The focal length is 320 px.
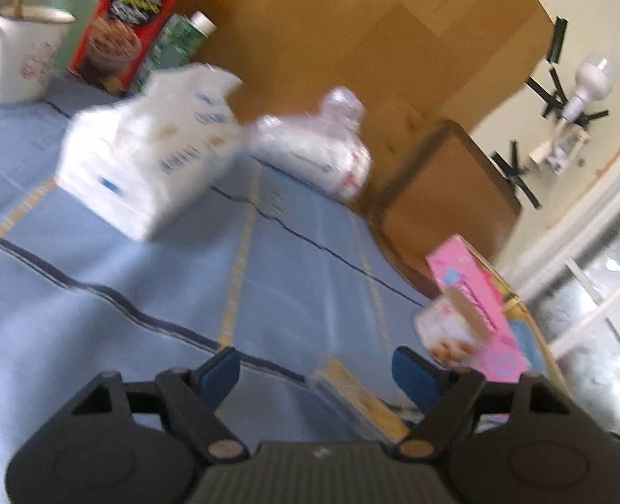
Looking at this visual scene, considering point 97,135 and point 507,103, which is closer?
point 97,135

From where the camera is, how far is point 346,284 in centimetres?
31.1

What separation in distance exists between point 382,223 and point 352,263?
7.63 inches

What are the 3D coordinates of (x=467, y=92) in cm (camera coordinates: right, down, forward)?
(26.7, -28.2, 45.9)

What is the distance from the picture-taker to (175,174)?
0.182 metres

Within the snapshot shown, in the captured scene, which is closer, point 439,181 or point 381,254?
point 381,254

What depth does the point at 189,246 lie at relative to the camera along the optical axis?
210mm

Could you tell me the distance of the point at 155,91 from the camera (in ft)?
0.496

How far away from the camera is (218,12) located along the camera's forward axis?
1.157 feet

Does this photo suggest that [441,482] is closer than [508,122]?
Yes

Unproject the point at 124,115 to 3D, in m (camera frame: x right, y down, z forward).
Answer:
(-0.105, -0.080, 0.149)

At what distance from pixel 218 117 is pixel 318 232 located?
166 mm

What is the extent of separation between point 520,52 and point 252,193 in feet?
1.744

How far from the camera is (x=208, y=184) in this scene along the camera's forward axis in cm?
26.6

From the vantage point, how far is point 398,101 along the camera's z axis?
472mm

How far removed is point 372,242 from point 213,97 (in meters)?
0.295

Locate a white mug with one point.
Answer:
(15,54)

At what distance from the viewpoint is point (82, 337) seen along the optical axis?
11.8 centimetres
